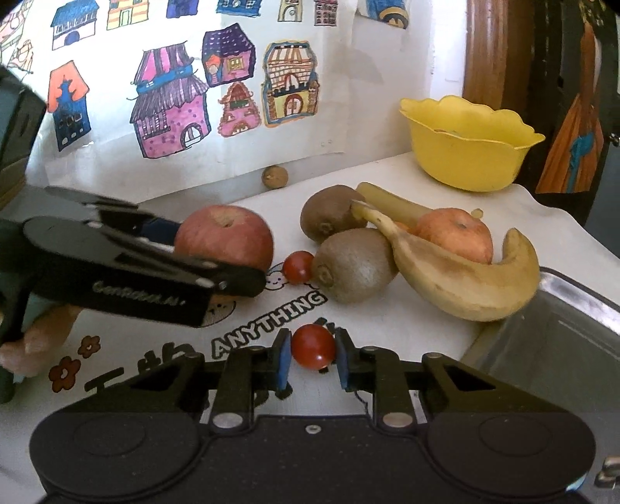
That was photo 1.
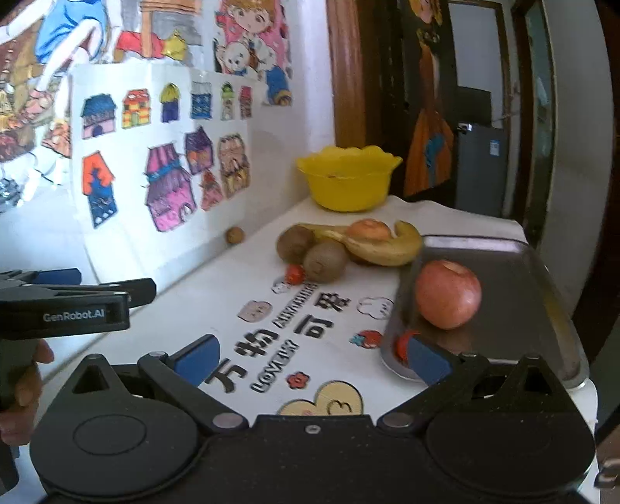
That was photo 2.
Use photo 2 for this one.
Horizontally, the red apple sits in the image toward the right.
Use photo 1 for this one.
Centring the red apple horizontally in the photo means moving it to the left.
